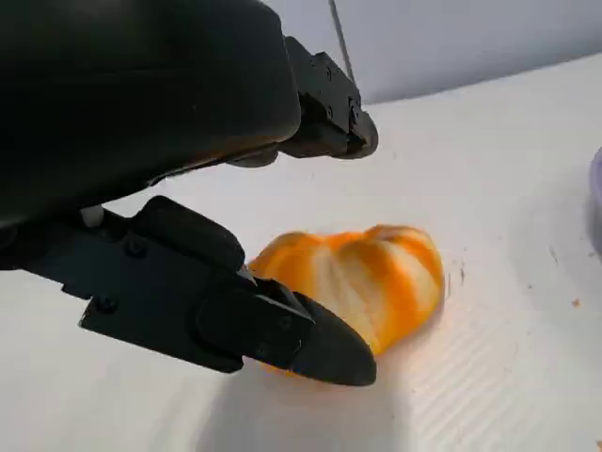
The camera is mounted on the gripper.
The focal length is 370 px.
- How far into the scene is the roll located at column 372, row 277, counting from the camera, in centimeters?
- 16.9 centimeters.
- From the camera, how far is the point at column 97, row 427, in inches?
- 7.9 inches.
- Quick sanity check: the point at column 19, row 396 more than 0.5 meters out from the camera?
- No.
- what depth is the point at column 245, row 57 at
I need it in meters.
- 0.074 meters.
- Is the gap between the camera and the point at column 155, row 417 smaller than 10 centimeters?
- No.
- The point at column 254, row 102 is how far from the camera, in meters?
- 0.075 meters.
